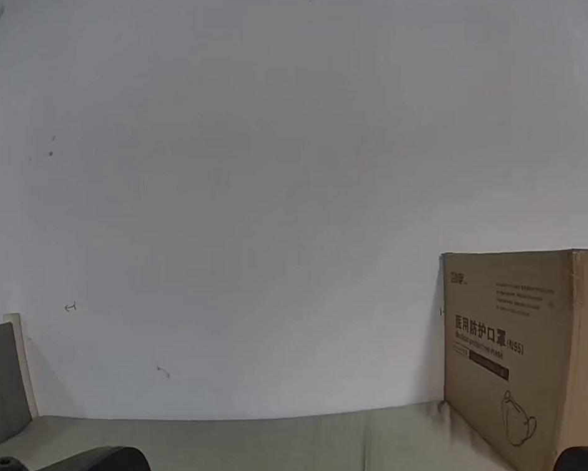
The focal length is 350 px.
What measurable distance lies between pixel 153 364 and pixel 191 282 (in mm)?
303

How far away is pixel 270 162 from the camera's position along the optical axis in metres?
1.10

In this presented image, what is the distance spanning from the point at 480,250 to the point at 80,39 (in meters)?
1.71

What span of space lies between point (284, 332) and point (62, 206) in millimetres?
886

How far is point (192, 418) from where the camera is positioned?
3.418ft

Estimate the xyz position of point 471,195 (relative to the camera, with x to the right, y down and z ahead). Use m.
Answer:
(0.591, -0.150, 1.092)

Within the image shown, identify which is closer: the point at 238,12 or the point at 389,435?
the point at 389,435

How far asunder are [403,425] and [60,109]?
62.49 inches

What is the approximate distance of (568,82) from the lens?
1118 millimetres

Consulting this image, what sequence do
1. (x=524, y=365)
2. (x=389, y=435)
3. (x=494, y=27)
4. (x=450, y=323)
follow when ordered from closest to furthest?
(x=524, y=365) → (x=389, y=435) → (x=450, y=323) → (x=494, y=27)

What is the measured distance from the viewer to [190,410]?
1.04 m

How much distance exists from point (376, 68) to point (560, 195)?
0.83 metres

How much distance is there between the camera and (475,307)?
33.43 inches

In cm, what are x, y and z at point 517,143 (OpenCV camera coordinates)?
(79.7, -36.3, 110.1)

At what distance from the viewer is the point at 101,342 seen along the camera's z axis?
1061mm

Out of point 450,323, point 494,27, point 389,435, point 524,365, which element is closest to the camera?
point 524,365

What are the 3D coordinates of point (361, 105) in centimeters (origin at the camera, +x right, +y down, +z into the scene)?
(21.0, -43.3, 111.2)

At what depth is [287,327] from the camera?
1.06 meters

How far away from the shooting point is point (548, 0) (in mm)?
1137

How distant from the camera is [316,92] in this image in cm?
111.5

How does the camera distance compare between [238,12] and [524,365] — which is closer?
[524,365]

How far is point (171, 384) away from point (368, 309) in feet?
2.26

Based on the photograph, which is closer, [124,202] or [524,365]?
[524,365]
